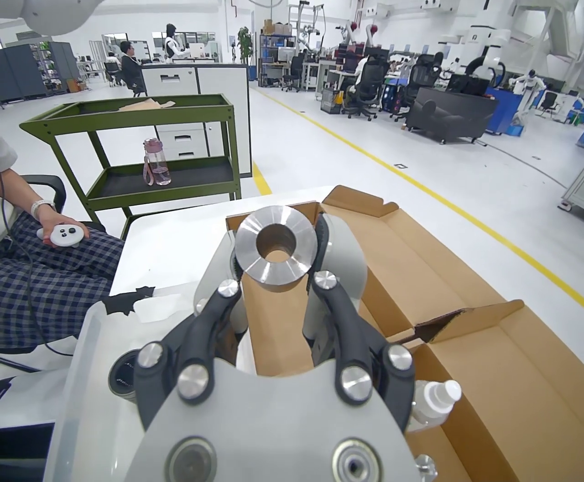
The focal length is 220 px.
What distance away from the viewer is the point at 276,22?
17.126 ft

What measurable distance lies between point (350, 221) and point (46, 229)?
28.40 inches

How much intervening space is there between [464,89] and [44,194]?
4.669 meters

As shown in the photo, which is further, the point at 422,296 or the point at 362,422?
the point at 422,296

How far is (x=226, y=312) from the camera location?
0.267ft

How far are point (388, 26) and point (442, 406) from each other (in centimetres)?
792.2

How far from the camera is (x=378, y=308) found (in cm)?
34.2

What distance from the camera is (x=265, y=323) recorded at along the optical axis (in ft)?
1.158

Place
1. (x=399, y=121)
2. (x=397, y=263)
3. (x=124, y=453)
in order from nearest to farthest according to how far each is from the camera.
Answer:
(x=124, y=453) → (x=397, y=263) → (x=399, y=121)

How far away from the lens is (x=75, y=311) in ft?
1.493

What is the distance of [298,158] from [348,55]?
3.284 m

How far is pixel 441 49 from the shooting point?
3279mm

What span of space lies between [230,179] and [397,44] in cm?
687.6

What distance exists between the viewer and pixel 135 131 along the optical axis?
3033 millimetres

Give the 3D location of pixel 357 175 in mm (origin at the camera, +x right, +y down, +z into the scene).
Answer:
(738, -561, 2173)

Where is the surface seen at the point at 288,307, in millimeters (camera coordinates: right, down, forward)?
(7, 131, 374)

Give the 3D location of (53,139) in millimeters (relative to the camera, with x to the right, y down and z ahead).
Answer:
(-791, -317, 695)

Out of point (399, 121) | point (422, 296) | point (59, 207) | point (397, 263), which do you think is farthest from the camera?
point (399, 121)

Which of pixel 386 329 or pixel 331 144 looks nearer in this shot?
pixel 386 329

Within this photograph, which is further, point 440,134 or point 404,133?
point 404,133

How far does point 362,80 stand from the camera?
3.877m

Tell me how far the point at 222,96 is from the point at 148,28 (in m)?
6.533

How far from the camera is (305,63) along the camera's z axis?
5.149m
